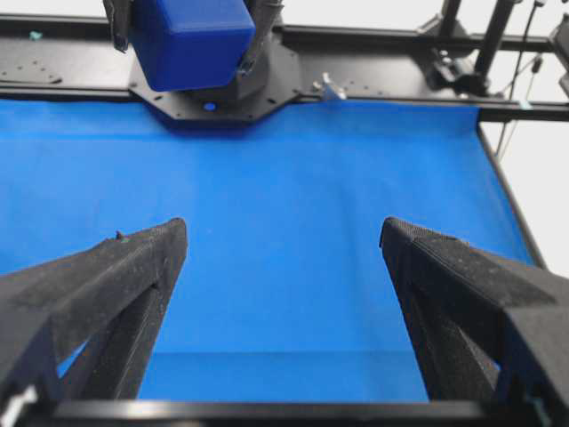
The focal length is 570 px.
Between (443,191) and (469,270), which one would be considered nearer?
(469,270)

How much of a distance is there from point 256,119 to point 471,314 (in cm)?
53.2

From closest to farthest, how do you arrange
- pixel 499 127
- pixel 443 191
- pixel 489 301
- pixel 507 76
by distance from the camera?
pixel 489 301 < pixel 443 191 < pixel 499 127 < pixel 507 76

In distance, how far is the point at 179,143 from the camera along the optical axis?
609 millimetres

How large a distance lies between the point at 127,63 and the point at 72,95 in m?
0.10

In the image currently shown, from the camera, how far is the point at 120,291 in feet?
0.39

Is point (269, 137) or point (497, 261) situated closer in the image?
point (497, 261)

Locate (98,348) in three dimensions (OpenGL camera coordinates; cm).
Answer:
(-4.1, -3.2, -13.2)

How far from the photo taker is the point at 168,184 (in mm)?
566

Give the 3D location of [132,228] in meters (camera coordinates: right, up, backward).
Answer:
(-0.132, -0.017, -0.524)

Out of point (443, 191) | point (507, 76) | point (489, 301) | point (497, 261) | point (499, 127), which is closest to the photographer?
point (489, 301)

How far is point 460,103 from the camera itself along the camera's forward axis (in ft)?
2.22

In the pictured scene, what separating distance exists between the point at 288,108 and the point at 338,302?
0.849 ft

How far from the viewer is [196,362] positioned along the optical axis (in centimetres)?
43.6

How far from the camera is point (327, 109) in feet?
2.13

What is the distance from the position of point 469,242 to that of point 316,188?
0.16 m

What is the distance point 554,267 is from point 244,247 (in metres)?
0.29

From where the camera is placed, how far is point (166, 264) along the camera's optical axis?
0.15 metres

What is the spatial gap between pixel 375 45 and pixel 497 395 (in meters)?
0.75

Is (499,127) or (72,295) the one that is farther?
(499,127)

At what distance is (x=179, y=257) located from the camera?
16.1 cm

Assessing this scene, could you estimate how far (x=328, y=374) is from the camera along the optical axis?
438mm

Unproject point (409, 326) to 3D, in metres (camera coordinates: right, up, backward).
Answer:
(0.033, -0.029, -0.140)
